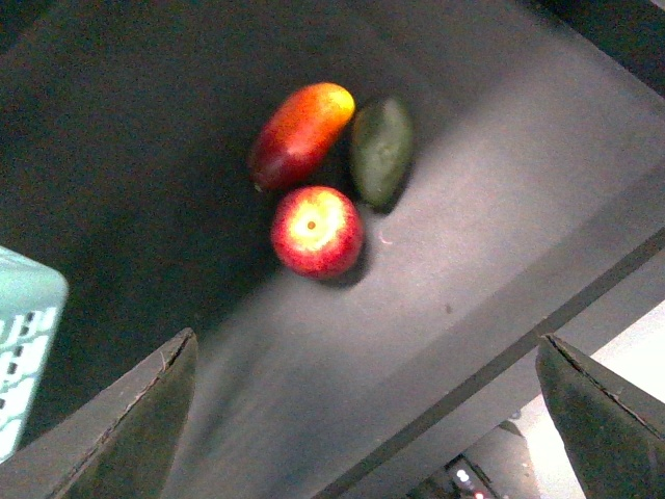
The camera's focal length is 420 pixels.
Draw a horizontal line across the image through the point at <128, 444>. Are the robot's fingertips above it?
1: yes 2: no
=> 1: yes
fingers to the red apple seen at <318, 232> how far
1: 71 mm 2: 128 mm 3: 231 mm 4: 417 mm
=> 3: 231 mm
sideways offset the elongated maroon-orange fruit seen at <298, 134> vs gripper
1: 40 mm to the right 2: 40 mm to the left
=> 2: 40 mm to the left
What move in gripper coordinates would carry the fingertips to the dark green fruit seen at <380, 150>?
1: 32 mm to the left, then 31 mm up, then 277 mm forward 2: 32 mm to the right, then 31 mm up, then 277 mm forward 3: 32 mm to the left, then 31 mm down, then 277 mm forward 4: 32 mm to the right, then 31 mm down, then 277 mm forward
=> 4: 32 mm to the right, then 31 mm down, then 277 mm forward
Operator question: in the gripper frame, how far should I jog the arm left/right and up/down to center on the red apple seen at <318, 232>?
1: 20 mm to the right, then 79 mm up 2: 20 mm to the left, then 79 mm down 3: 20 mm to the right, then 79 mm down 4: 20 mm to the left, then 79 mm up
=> 2: 20 mm to the left, then 79 mm down
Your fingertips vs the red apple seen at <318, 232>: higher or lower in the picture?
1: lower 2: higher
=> 1: lower
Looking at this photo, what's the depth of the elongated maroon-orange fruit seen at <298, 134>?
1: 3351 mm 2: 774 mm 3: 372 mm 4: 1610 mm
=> 3: 372 mm
